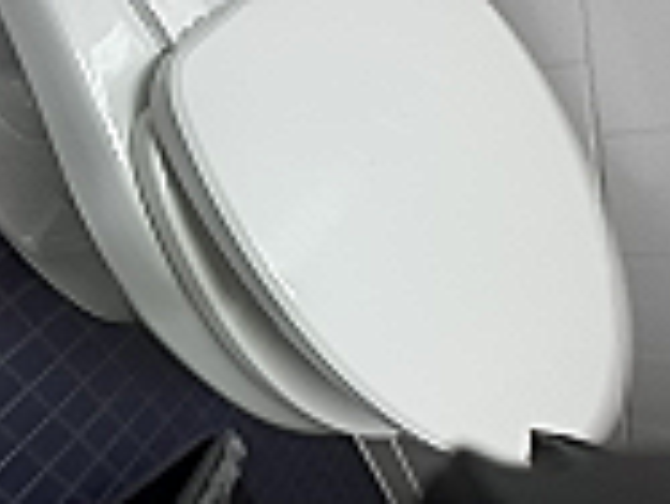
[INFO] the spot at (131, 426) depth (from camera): 66 cm
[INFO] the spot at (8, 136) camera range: 53 cm
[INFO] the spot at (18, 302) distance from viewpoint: 55 cm
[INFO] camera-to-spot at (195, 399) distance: 74 cm
